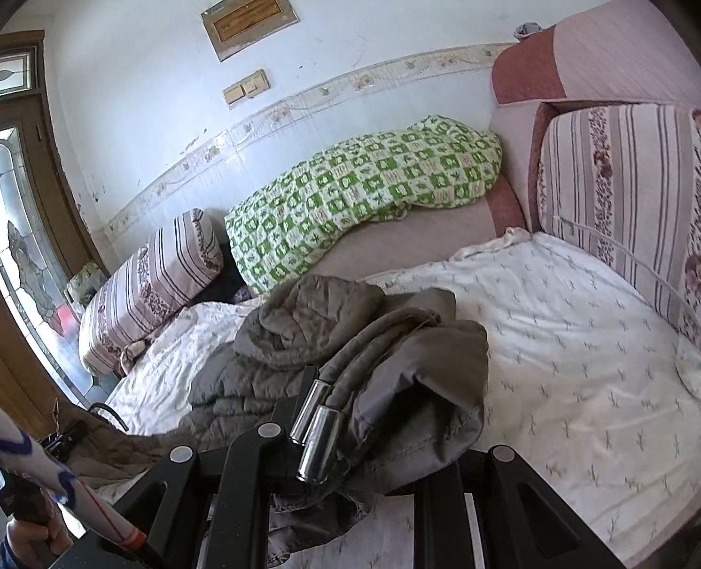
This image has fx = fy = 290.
Operator: What distance is the spot at pixel (x=315, y=182) from the camera at (centimetres)?
Robot: 66.6 centimetres
Operator: What distance is the spot at pixel (x=575, y=288) from the camera at (centimetres)?
Robot: 41.5 centimetres
Operator: What distance is the spot at pixel (x=500, y=149) from the camera at (centimetres)?
Robot: 66.1 centimetres
Operator: What distance is the spot at pixel (x=283, y=334) from the camera at (centimetres)?
Robot: 47.5 centimetres
Operator: What distance is the spot at pixel (x=239, y=84) from the camera at (centimetres)?
Robot: 79.8 centimetres
Operator: What distance is the spot at pixel (x=397, y=71) from the camera at (centimetres)?
Robot: 75.9 centimetres
